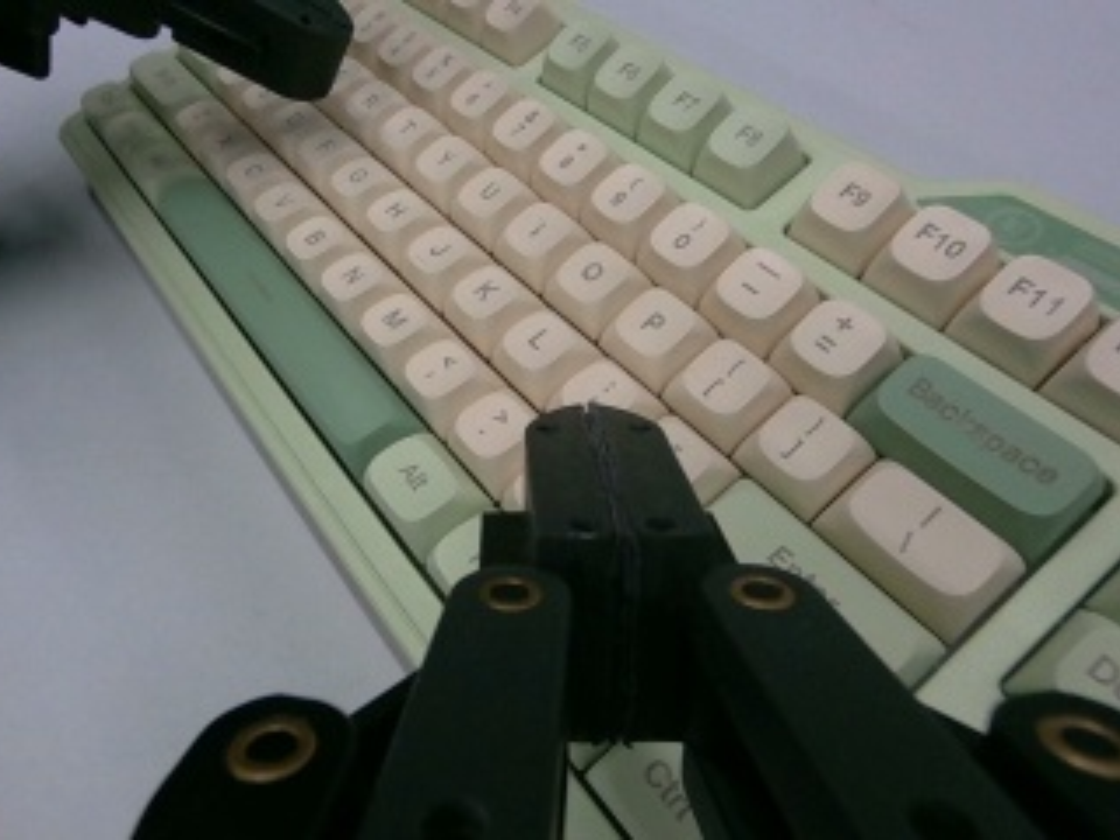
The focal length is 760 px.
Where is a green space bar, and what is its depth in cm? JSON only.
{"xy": [358, 411], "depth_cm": 15.9}
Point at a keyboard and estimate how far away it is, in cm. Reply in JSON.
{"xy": [456, 250], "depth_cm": 17.5}
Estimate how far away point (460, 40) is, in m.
0.222
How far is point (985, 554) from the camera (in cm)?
11.5
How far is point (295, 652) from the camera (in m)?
0.163
